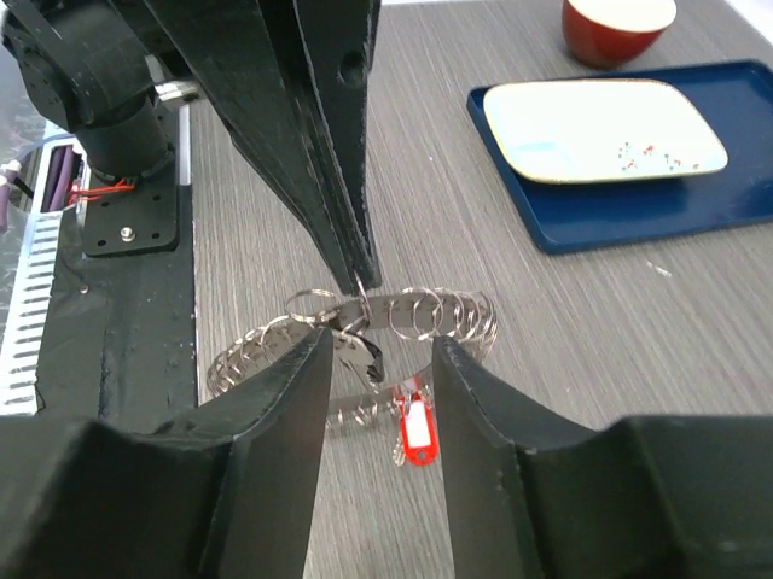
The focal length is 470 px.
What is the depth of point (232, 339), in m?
0.33
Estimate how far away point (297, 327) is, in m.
0.18
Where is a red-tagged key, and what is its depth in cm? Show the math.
Location: (417, 421)
Edge pixels: (411, 394), (423, 465)
Span in pixels = √((423 - 411)² + (465 - 394)²) = 72 px
Physical span ≈ 4.5 cm
Depth = focal length × physical span / span in pixels = 470 × 4.5 / 72 = 29.4 cm
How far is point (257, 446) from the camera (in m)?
0.07
